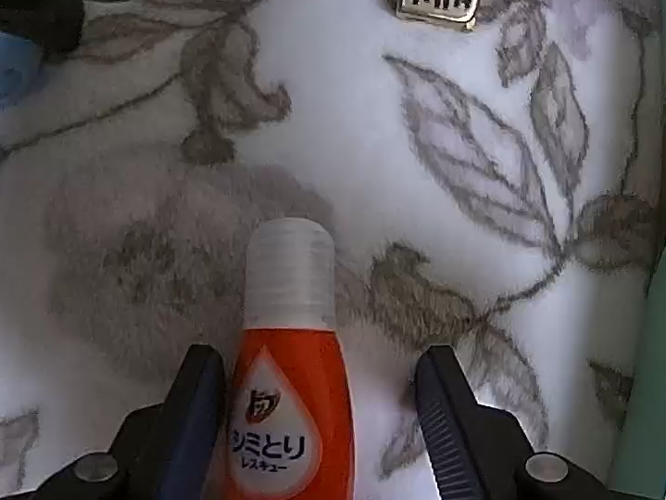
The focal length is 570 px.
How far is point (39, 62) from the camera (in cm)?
13.8
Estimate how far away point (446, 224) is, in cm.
13.2
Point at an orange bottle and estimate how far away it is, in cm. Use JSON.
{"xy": [292, 446], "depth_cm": 10.0}
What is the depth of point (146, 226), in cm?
13.3
